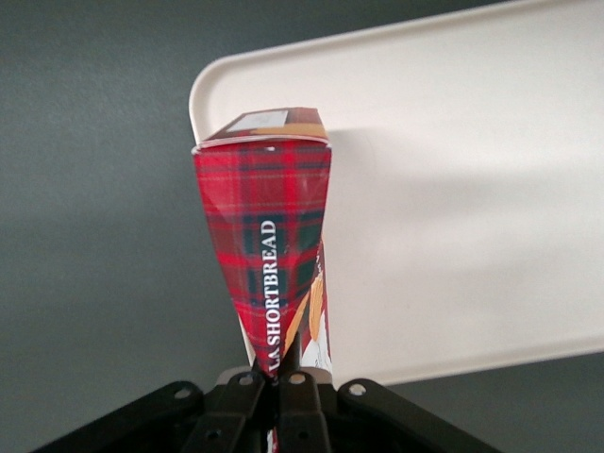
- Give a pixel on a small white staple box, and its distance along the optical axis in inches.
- This image doesn't seem to have a small white staple box in it.
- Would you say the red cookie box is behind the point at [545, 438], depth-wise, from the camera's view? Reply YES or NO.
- NO
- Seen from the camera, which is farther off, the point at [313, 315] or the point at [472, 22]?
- The point at [472, 22]
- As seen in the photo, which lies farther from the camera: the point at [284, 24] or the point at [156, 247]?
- The point at [156, 247]
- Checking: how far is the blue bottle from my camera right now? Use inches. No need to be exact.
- I don't see a blue bottle.
